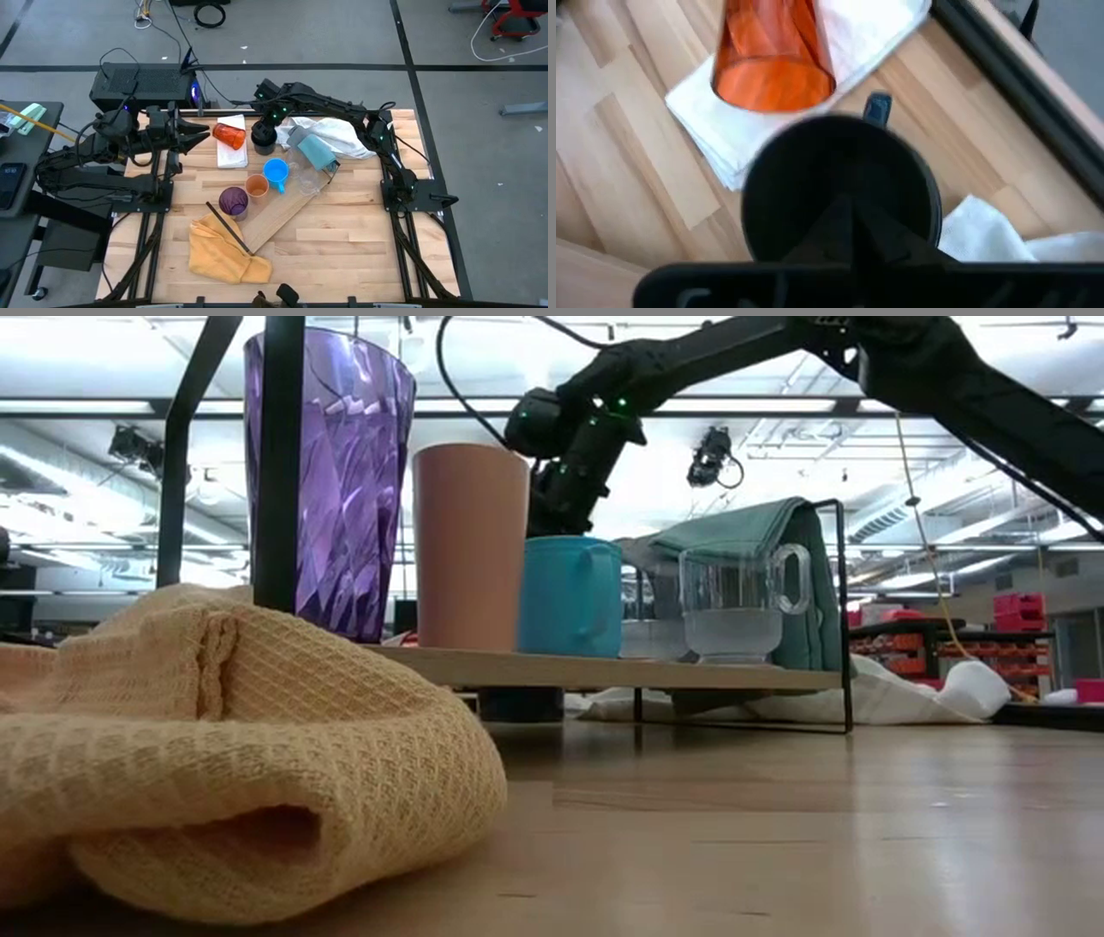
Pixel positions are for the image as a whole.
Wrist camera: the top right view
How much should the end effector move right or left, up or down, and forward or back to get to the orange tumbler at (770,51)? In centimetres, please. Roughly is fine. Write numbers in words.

Left: five centimetres / up: six centimetres / forward: eight centimetres

